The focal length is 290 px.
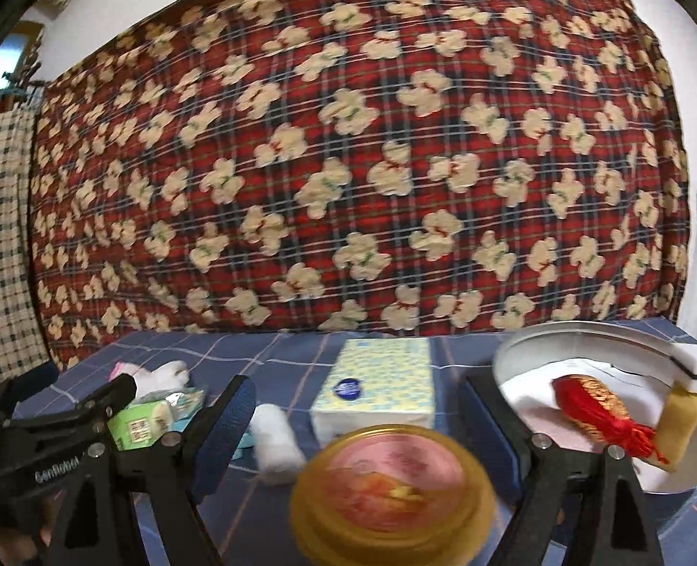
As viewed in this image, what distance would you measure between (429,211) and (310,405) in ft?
0.948

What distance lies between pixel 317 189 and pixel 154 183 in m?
0.296

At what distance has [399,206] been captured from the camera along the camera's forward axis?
38.3cm

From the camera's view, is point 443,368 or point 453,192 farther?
point 453,192

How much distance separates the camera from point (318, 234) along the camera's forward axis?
0.403 m

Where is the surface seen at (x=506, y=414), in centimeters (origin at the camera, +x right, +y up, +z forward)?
(5.1, -4.2, 7.7)

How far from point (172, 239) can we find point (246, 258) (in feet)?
0.489

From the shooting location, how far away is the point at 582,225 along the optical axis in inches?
14.17

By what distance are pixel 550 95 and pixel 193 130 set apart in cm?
57.2

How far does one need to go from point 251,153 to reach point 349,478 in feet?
1.333

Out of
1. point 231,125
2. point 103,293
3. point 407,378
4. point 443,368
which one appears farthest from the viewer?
point 103,293

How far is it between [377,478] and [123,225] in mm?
578

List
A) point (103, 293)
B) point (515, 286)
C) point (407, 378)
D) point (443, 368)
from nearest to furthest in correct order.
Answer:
point (407, 378)
point (443, 368)
point (515, 286)
point (103, 293)

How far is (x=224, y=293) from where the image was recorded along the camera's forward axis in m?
0.446

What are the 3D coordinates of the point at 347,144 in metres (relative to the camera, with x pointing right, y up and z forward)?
(-0.002, 0.186, 0.361)

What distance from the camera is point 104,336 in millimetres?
540

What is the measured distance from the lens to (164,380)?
261mm

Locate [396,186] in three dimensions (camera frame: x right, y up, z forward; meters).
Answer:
(0.064, 0.130, 0.375)

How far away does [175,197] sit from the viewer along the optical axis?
40.3cm

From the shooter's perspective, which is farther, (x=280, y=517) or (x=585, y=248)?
(x=585, y=248)

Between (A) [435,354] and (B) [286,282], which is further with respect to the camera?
(B) [286,282]

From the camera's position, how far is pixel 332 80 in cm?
34.0

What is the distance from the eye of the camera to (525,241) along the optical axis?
38.6 centimetres
